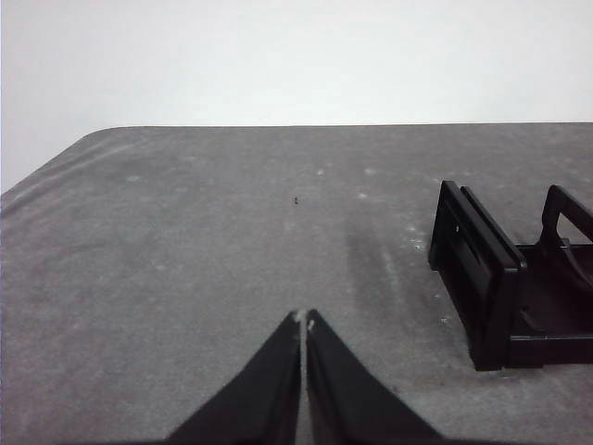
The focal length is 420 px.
How much extra distance from the camera does the point at x=263, y=69 have compared with the point at x=98, y=412? Answer: 0.419 metres
i need the depth for the point at x=344, y=311 Answer: 0.317 metres
Is the point at x=258, y=411 less than 0.05 metres from the camera? Answer: no
What depth does the camera see the point at x=437, y=93 at? Answer: 0.684 metres
How far is it from the point at x=344, y=311 over to the point at x=98, y=412? Answer: 0.171 metres
Guess how far the point at x=493, y=354 is from the lens. Answer: 0.263 metres
The point at x=227, y=217 — depth? Answer: 0.446 metres
